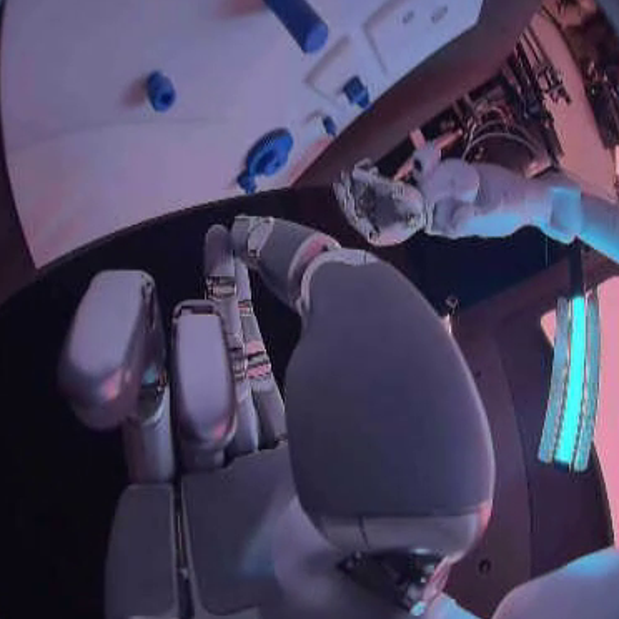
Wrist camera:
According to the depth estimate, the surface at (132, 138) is 9.9 cm from the camera.
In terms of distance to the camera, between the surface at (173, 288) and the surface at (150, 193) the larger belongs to the surface at (173, 288).
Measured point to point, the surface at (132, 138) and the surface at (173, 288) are 12.8 cm apart.
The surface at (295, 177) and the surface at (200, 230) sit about 20.6 cm from each other.
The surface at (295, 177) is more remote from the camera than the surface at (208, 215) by 12.6 cm.
